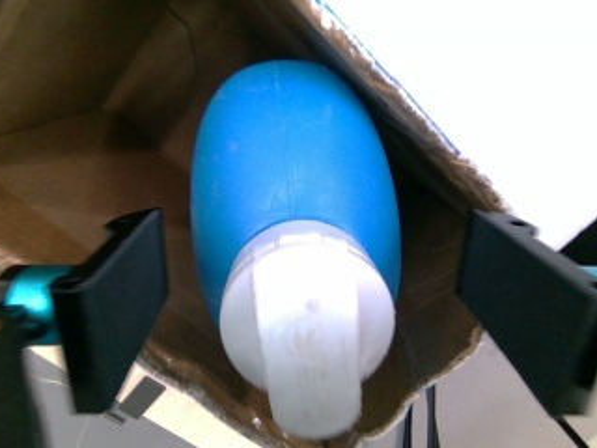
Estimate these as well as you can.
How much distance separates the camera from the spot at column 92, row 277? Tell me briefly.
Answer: I'd say 6.5 centimeters.
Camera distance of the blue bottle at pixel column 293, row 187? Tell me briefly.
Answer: It's about 9.1 centimeters away.
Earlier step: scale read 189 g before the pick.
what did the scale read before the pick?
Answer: 189 g
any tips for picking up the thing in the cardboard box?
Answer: grip the body's sides, not the pump
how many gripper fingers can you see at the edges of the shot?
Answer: There are two gripper fingers in view.
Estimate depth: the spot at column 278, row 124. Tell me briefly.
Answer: Roughly 9.7 centimeters.
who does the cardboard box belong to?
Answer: I can't tell from the photo who owns it.
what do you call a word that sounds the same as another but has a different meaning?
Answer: a homophone
